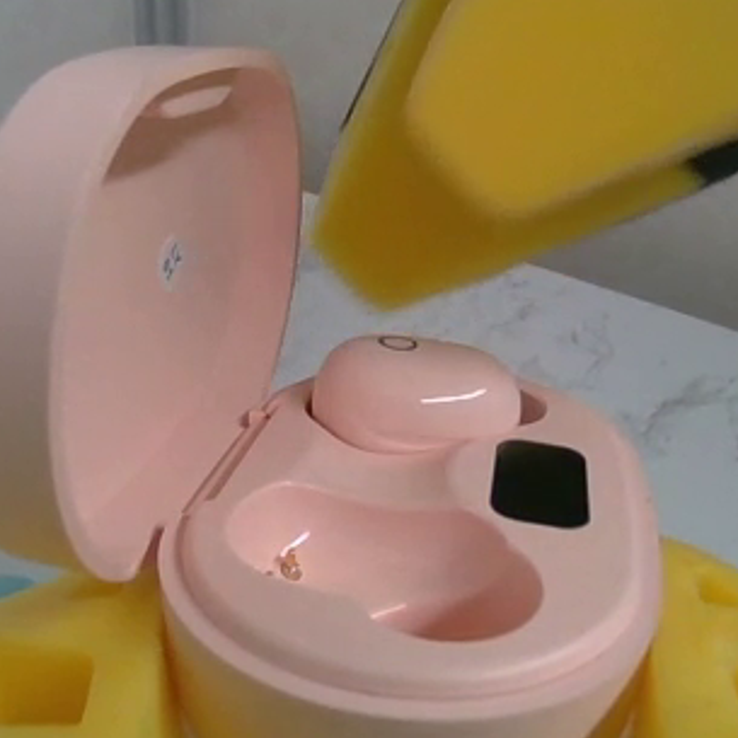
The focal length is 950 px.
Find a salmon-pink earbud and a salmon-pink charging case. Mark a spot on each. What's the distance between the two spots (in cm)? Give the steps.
Salmon-pink earbud: pixel (393, 395), depth ≈ 9.2 cm
Salmon-pink charging case: pixel (410, 640), depth ≈ 6.4 cm
Gap in the image plane ≈ 1.4 cm
Depth gap = 9.2 - 6.4 = 2.8 cm
Straight-line distance = √(gap in the image plane² + depth gap²) = √(1.4² + 2.8²) = 3.1 cm
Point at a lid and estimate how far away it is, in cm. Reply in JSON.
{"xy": [119, 289], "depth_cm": 8.1}
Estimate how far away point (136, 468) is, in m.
0.085
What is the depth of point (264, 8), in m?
0.843
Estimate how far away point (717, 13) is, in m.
0.073
